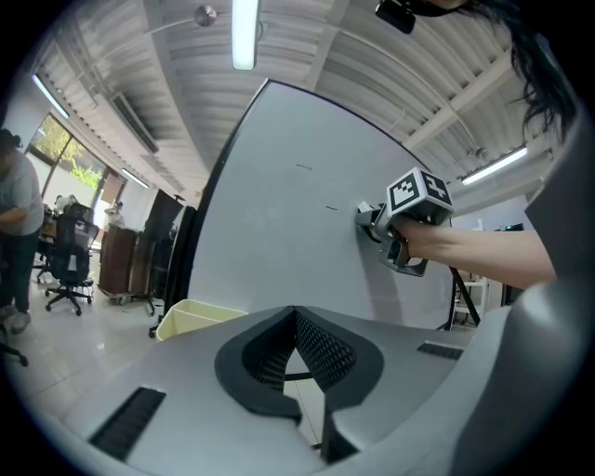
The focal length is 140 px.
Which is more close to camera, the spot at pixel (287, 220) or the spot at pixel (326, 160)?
the spot at pixel (287, 220)

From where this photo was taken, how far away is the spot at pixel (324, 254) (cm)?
30.8 cm

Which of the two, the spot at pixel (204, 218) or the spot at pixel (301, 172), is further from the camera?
the spot at pixel (301, 172)

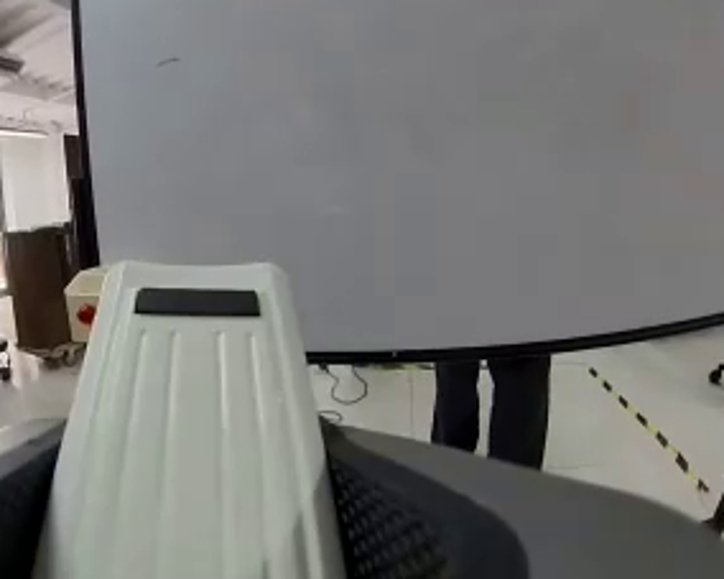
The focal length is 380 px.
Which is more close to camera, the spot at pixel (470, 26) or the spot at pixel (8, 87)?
the spot at pixel (470, 26)

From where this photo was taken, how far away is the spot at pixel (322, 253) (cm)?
55.8 cm

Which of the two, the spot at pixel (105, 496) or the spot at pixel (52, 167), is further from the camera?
the spot at pixel (52, 167)

